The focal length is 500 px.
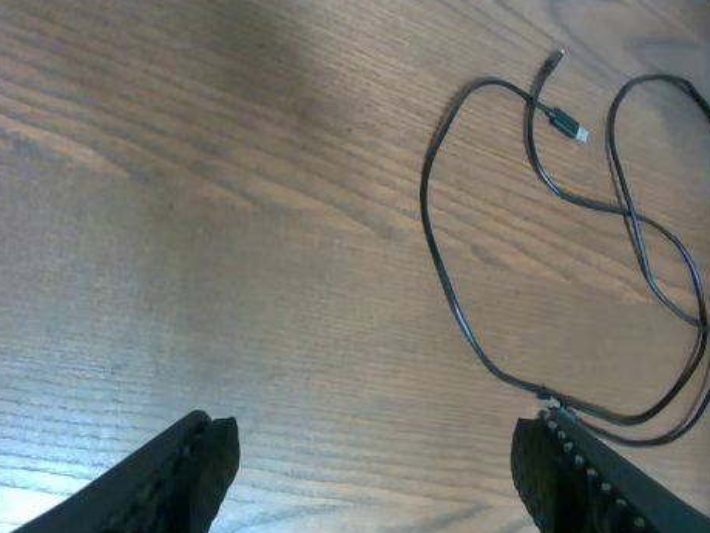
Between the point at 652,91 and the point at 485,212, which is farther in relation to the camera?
the point at 652,91

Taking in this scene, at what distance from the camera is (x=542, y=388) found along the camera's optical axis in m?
0.40

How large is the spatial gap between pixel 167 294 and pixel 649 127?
0.46m

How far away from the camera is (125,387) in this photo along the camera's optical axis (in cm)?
29.0

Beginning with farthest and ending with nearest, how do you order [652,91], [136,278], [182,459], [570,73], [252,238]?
[652,91] → [570,73] → [252,238] → [136,278] → [182,459]

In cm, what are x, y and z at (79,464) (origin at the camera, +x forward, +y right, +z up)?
(27.9, -15.0, -10.8)

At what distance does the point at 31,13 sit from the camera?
0.29 meters

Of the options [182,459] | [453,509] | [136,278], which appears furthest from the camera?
[453,509]

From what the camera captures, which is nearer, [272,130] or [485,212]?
[272,130]

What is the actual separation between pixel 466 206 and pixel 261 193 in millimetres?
158

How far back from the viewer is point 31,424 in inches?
10.74

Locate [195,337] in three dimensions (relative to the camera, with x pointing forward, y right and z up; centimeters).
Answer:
(30.6, -9.6, -4.3)

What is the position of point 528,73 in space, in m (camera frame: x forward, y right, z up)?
(0.420, 0.149, 0.165)

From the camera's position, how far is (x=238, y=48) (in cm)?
33.0

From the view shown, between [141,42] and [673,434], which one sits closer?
[141,42]

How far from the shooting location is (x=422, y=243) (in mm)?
368

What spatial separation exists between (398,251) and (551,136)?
0.18 meters

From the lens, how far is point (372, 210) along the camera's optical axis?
356 millimetres

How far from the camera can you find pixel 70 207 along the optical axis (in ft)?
0.94

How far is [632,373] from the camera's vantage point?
0.44 meters

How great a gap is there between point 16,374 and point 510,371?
1.062 feet

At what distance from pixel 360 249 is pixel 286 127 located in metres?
0.10

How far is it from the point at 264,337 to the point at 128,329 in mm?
78
